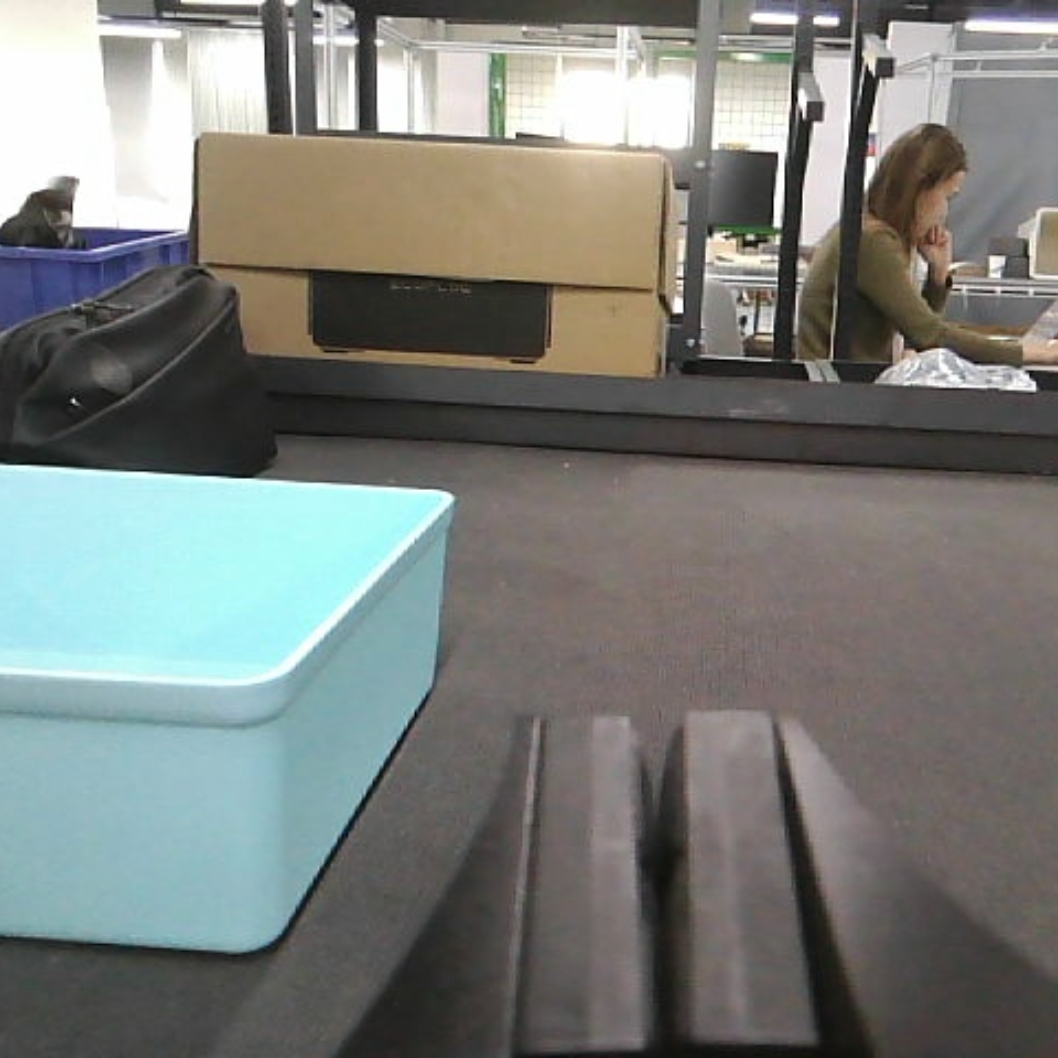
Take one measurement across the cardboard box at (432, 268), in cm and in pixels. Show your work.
True span ≈ 21.7 cm
Opposite edges: (427, 362), (440, 142)
Apparent span = √((440 − 427)² + (362 − 142)²) = 220 px
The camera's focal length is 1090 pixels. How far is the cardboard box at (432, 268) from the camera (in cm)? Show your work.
Distance = focal length × true span / apparent span = 1090 × 21.7 / 220 = 107.5 cm
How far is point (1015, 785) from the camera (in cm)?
49.9
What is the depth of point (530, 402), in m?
1.109
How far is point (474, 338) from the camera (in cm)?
112.1
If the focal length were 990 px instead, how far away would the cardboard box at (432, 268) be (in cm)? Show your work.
Distance = focal length × true span / apparent span = 990 × 21.7 / 220 = 97.7 cm
